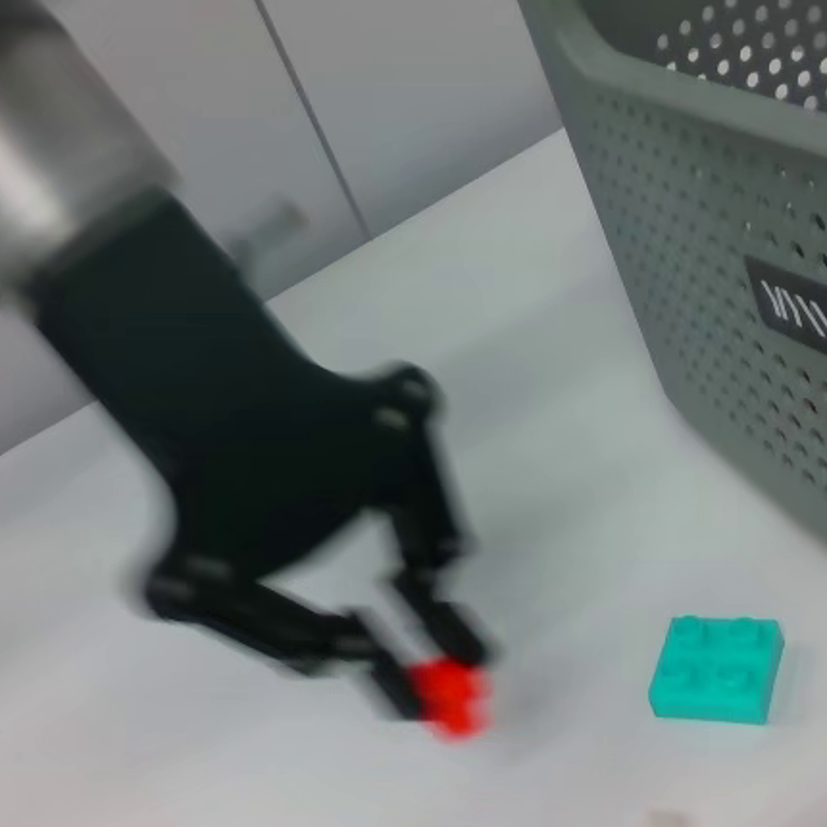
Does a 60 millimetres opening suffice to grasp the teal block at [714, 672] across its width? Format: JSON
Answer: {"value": true}
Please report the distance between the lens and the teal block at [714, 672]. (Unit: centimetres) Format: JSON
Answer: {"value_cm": 33.3}
